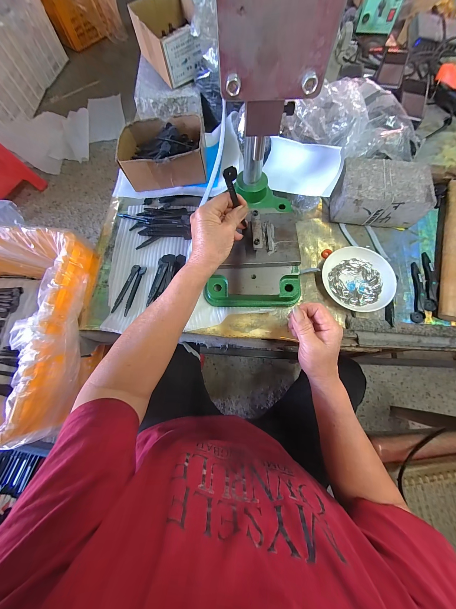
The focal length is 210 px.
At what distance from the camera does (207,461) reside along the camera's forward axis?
0.257 meters

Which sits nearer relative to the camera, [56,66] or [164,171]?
[164,171]

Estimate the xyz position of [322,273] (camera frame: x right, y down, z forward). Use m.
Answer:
(0.164, -0.054, 0.371)

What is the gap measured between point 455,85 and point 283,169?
0.446 m

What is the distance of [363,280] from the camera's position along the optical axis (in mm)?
376

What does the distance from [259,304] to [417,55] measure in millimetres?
771

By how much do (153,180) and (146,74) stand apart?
24.4 cm

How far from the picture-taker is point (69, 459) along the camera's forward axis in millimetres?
183

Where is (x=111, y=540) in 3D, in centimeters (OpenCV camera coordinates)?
(-8.1, 16.4, 14.9)

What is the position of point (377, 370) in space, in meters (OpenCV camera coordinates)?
(0.584, 0.257, 0.836)

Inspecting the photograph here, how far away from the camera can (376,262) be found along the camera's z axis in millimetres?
381

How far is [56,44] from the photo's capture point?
1272 mm

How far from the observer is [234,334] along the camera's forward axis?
0.351 metres

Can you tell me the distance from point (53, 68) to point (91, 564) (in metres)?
2.163

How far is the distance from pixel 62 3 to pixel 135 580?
90.81 inches

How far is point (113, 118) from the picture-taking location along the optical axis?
127.9cm

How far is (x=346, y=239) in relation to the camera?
40.7cm

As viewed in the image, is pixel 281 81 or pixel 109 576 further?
pixel 281 81

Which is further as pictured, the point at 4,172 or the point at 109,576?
the point at 4,172

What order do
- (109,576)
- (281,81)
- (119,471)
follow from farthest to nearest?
(119,471) > (281,81) > (109,576)

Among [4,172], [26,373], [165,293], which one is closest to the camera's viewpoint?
[165,293]

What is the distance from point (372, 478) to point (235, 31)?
44.6 cm

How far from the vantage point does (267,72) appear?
0.500 feet
